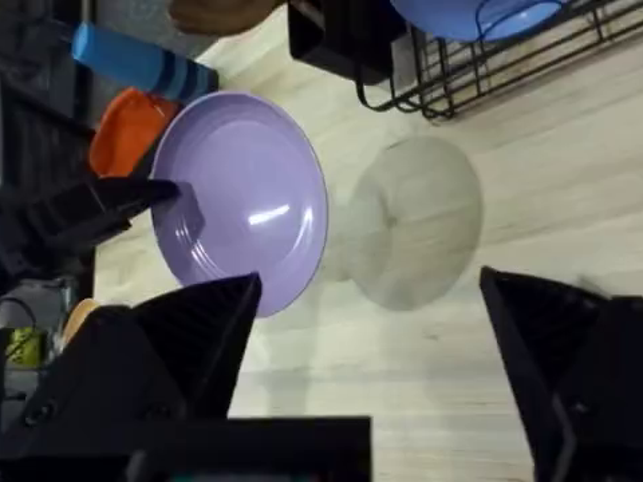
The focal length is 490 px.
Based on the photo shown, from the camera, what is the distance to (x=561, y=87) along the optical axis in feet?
1.352

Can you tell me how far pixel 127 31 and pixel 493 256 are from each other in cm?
356.0

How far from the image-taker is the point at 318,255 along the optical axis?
1.146 feet

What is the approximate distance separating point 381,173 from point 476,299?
182 millimetres

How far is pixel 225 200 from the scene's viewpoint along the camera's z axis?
41.6cm

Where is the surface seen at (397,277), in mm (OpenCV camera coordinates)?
(81, 39, 519)

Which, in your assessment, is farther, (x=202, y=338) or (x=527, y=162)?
(x=527, y=162)

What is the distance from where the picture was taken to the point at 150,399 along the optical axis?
0.125m

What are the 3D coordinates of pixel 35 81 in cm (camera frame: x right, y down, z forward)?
(-212.6, -120.0, 383.4)

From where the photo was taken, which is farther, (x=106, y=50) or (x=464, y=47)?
(x=106, y=50)

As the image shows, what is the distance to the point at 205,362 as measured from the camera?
14.6 cm

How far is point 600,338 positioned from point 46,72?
448.6cm

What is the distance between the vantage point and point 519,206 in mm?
429

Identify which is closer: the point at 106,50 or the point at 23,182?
the point at 106,50

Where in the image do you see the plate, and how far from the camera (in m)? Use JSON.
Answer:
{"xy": [244, 201], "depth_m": 0.407}

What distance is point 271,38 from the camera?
0.737m

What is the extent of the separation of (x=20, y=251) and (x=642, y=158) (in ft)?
1.510

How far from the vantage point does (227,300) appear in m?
0.172
